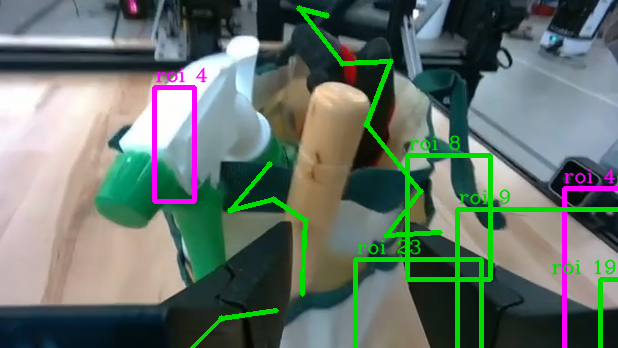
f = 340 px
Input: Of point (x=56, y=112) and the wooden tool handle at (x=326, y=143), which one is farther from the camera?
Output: Point (x=56, y=112).
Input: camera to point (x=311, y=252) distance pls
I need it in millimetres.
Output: 129 mm.
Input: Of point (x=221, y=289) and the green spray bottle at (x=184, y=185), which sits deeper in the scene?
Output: The green spray bottle at (x=184, y=185).
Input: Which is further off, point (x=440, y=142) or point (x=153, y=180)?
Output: Point (x=440, y=142).
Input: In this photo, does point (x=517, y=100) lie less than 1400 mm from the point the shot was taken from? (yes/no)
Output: No.
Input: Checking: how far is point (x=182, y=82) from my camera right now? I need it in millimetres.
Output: 106 mm.
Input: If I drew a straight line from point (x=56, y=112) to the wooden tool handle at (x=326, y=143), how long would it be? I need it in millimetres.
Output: 472 mm.
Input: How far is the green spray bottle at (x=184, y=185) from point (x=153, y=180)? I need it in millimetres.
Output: 12 mm.
